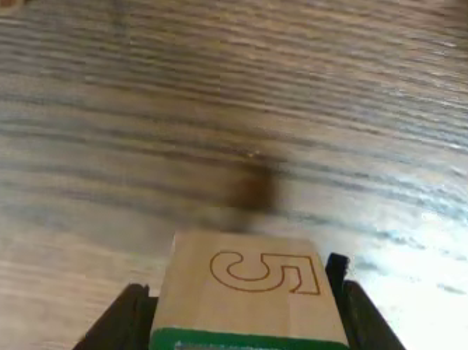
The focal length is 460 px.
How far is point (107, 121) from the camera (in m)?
0.104
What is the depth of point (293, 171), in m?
0.109
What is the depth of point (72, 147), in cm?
10.6
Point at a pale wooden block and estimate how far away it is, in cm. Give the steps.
Pixel: (250, 340)
Endpoints: (156, 315), (338, 315)
Size in the image = 338 - 156 = 182 px
Actual size ≈ 3.0 cm
Distance from the camera = focal length * actual size / size in the image = 460 * 3.0 / 182 = 7.6 cm
